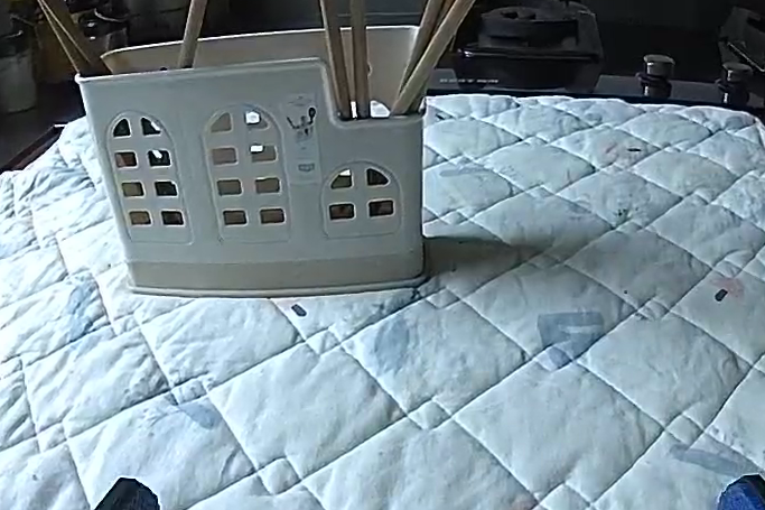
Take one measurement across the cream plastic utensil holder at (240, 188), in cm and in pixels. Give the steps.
Physical size ~ 15.8 cm
Opposite edges: (246, 34), (263, 295)
Size in the image = sqrt((263 - 246)**2 + (295 - 34)**2) = 262 px
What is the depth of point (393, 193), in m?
0.382
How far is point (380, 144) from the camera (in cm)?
36.5
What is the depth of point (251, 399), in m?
0.334
